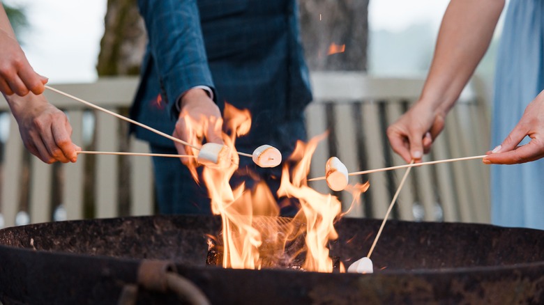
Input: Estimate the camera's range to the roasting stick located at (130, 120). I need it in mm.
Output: Roughly 940 millimetres.
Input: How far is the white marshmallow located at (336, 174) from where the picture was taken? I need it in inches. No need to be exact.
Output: Approximately 37 inches.
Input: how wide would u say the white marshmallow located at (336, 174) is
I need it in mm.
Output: 25 millimetres, roughly.
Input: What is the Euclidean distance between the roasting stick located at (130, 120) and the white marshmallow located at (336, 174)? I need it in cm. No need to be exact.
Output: About 25 centimetres.
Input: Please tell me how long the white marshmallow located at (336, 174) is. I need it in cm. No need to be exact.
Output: That's around 4 centimetres.
